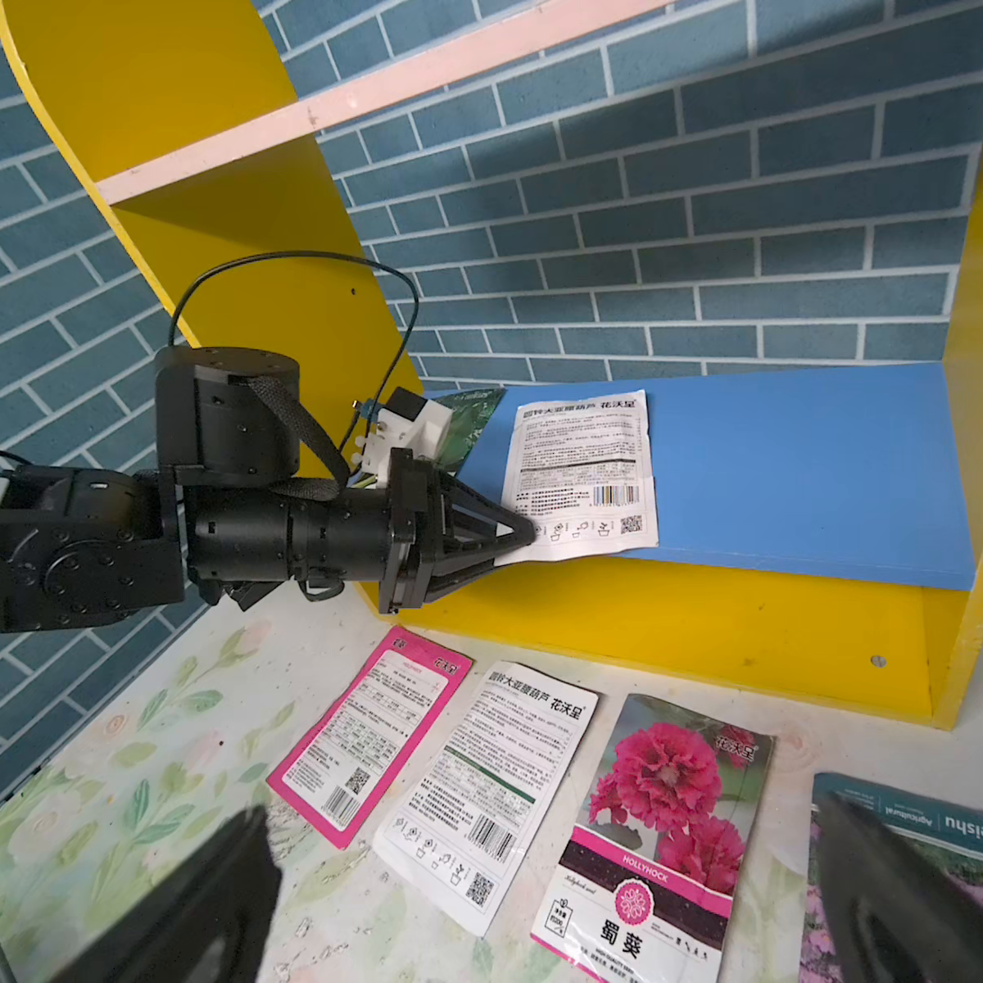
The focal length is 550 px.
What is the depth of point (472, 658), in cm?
52.9
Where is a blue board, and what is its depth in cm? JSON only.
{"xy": [809, 462], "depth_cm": 38.2}
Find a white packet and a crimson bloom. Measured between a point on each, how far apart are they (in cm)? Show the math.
White packet: at (454, 837), depth ≈ 41.2 cm
Crimson bloom: at (705, 848), depth ≈ 36.2 cm
Offset in the image plane ≈ 17.3 cm
Depth offset = 41.2 - 36.2 = 5.0 cm
Distance = √(offset in the image plane² + depth offset²) = √(17.3² + 5.0²) = 18.0 cm
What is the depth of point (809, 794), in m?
0.370
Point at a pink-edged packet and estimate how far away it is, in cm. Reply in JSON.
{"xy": [334, 776], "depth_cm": 48.0}
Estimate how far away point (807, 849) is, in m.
0.347
